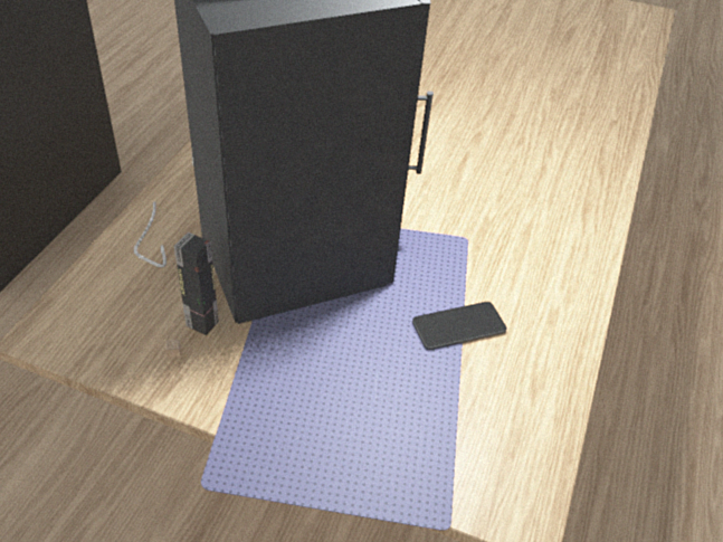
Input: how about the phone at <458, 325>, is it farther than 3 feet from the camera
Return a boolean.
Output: true
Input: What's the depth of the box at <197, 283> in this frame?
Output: approx. 3.9 feet
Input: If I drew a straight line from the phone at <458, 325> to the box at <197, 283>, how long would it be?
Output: approx. 1.5 feet
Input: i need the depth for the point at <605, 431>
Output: approx. 7.5 feet
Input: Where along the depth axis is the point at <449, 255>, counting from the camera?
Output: approx. 4.8 feet
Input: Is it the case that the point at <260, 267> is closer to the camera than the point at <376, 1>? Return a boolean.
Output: false
